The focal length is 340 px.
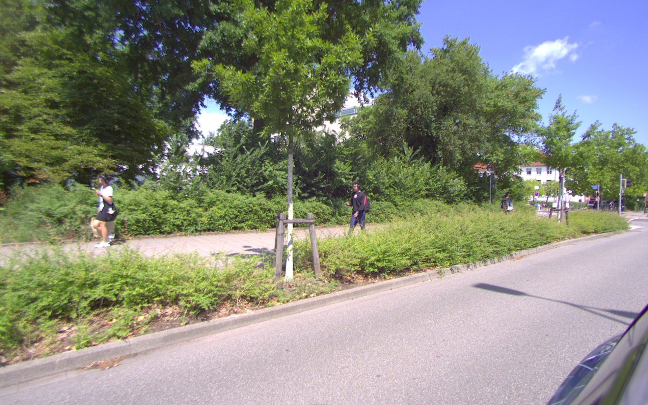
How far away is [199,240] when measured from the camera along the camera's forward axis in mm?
9112

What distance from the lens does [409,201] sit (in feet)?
56.0

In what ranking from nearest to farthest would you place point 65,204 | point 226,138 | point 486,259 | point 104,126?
point 486,259 → point 65,204 → point 226,138 → point 104,126

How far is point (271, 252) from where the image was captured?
7.75 m

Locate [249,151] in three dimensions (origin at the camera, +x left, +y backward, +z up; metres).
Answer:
(2.60, -12.36, 1.67)

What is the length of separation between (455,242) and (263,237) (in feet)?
17.2

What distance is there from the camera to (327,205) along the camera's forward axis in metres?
13.7

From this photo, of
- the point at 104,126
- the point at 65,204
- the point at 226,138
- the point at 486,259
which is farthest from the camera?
the point at 104,126

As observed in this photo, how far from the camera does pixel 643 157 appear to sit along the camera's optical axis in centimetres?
4488

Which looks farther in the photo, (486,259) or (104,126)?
(104,126)

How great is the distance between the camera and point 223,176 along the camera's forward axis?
1283 centimetres

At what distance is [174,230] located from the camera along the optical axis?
986 centimetres

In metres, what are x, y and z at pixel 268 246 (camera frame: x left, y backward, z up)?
(1.30, -8.45, -1.17)

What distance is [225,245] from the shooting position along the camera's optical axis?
8.46m

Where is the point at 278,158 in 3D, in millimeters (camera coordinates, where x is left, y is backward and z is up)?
(1795, -14691, 1716)

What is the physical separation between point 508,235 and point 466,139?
1621 centimetres

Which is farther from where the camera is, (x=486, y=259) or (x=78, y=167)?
(x=78, y=167)

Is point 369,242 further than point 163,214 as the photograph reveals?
No

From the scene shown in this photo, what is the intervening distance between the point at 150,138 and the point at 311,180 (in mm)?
11565

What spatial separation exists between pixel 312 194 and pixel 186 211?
5240 mm

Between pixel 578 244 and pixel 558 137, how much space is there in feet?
14.5

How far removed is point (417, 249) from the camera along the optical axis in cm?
637

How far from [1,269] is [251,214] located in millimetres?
7594
